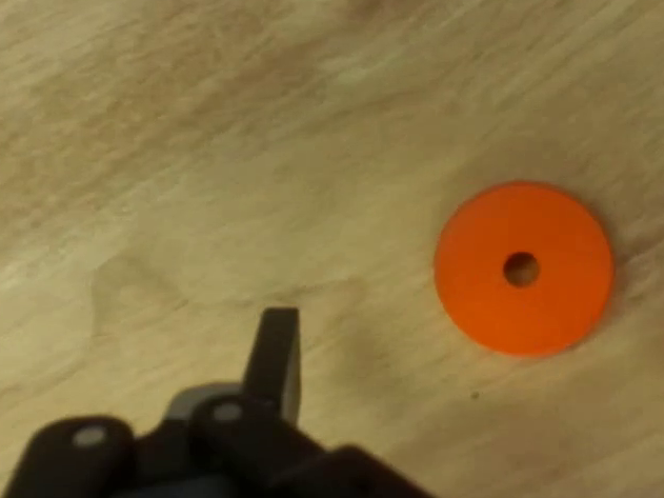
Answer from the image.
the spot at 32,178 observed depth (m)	0.187
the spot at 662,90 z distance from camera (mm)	162
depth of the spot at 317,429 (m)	0.180
